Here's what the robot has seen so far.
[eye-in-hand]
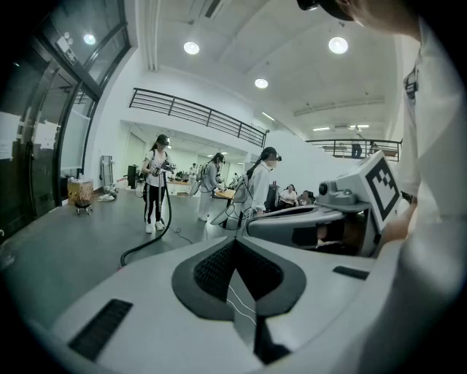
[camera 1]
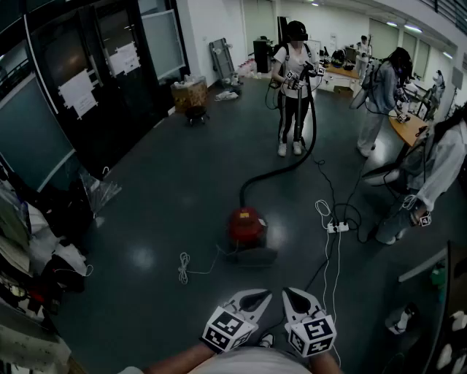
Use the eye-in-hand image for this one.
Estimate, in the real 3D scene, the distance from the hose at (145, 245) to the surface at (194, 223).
1.14 m
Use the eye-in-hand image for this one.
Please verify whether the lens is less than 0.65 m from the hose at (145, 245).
no
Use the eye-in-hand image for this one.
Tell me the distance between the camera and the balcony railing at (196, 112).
3.72 m
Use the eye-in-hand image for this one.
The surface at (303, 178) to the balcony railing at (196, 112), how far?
4.87 m
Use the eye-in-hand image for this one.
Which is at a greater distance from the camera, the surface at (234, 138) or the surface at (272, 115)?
the surface at (272, 115)
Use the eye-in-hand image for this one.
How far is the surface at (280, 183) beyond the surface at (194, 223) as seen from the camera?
2.31 m
